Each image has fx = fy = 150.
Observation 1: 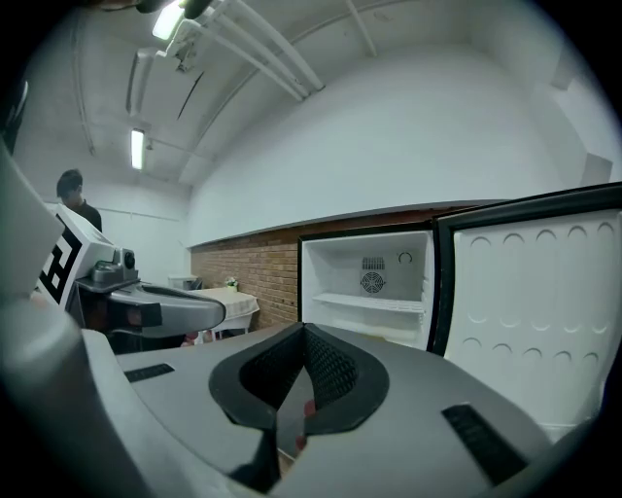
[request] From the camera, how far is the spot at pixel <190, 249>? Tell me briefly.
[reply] Somewhere near 3.11 m.
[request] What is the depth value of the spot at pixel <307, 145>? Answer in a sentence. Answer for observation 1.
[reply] I'd estimate 1.08 m.
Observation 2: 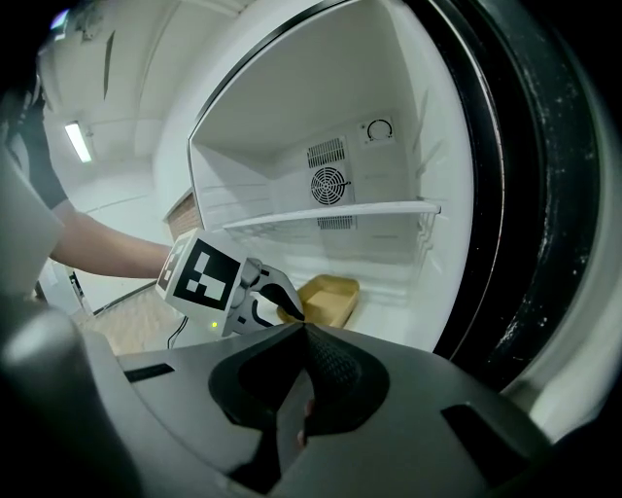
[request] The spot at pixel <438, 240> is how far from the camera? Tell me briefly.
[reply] Roughly 0.10 m.
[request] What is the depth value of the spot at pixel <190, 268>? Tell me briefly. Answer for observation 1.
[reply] Roughly 3.07 m.
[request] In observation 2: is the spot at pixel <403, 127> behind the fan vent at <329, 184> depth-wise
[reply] Nope.
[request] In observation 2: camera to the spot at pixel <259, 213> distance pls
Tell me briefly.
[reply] 0.37 m or so.
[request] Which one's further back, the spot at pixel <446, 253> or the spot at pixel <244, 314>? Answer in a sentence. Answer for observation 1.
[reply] The spot at pixel <244, 314> is the more distant one.
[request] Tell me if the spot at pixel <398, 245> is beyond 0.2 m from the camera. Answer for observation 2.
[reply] Yep.
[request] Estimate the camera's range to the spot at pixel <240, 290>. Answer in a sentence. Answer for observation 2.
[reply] The spot at pixel <240, 290> sits about 0.16 m away.
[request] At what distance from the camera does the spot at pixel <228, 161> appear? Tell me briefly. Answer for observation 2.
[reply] Maybe 0.29 m.
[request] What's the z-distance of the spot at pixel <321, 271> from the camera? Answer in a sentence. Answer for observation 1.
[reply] It's roughly 0.57 m from the lens.
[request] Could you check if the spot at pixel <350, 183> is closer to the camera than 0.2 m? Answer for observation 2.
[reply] Nope.
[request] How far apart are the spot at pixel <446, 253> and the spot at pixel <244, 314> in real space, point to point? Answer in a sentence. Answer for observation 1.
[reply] I'd say 1.54 m.
